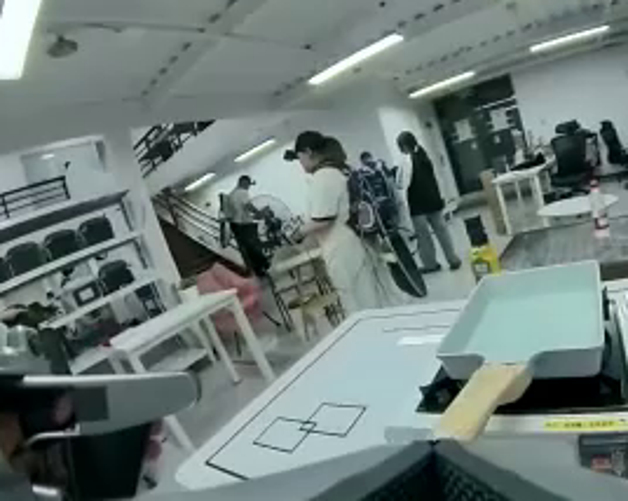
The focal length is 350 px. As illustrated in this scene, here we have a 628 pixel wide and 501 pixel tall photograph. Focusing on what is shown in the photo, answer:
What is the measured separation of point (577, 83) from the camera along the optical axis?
395.4 cm

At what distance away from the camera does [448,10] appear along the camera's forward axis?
3500 mm

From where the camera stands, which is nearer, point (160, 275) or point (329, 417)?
point (329, 417)

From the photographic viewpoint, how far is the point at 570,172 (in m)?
3.751

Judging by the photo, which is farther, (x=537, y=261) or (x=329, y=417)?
(x=537, y=261)

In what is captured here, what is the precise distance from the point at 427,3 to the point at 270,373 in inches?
158.25

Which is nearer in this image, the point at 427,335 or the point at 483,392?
the point at 483,392

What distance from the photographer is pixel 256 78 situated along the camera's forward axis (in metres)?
4.477

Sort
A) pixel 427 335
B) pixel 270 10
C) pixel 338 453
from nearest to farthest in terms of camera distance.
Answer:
pixel 338 453 → pixel 427 335 → pixel 270 10

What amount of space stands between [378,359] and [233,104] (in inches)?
189.25

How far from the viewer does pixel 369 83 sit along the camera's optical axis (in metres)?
4.985

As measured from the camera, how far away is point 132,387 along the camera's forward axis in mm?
204

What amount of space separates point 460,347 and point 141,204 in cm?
402.1

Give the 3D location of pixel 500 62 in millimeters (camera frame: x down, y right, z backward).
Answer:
(-2928, 2575, -4484)

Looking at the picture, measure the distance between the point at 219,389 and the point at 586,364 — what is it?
121.00 inches

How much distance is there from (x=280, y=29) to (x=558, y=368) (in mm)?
3984

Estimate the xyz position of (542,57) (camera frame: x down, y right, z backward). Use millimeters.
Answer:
(-3017, 3150, -4187)

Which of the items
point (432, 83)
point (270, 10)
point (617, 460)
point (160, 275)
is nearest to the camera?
point (617, 460)

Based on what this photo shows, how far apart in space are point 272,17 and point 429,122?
3017mm

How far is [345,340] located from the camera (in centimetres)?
80.7

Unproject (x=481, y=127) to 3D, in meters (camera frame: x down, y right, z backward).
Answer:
(-1.947, 2.432, -4.848)

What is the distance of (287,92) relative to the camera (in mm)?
5157

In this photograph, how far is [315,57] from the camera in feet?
14.079
